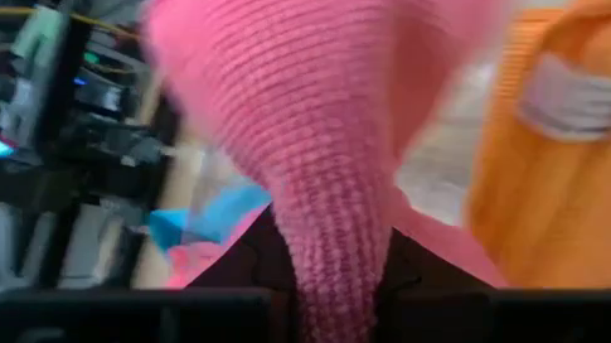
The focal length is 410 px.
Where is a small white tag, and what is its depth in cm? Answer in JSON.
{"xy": [573, 104], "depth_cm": 16.8}
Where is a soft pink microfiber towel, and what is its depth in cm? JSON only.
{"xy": [313, 34], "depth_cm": 7.0}
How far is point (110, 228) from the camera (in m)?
0.62
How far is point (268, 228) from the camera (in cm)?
7.8
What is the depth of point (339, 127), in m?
0.07
